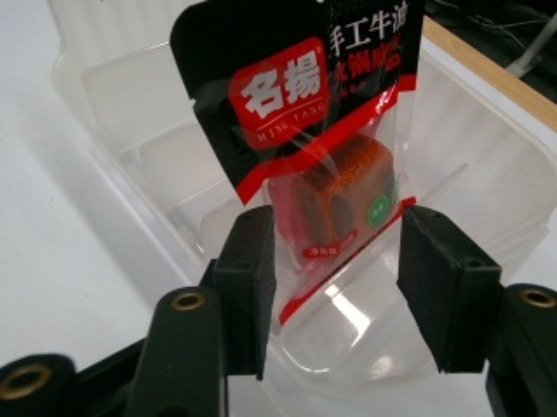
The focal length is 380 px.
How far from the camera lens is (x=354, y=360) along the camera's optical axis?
20.0 cm

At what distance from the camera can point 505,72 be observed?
367 mm

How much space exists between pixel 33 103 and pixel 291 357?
0.753 ft

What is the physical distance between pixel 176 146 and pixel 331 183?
0.448 feet

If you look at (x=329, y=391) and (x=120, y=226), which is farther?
(x=120, y=226)

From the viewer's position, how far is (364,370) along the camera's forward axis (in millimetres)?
198

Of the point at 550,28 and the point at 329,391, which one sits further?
the point at 550,28

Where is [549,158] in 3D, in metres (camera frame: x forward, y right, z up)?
(0.162, 0.123, 0.023)

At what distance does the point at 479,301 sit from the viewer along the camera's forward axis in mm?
69

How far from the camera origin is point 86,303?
0.199 m

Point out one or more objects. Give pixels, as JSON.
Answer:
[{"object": "snack packet", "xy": [303, 112]}, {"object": "clear plastic tub", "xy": [538, 164]}]

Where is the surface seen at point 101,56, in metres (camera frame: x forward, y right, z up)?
(0.220, -0.099, 0.086)

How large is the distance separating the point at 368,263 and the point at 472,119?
0.099 metres

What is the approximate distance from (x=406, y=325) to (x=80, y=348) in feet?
0.558

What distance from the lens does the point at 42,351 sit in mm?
186

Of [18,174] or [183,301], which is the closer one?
[183,301]

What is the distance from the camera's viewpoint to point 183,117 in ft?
0.857

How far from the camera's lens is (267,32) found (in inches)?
4.21
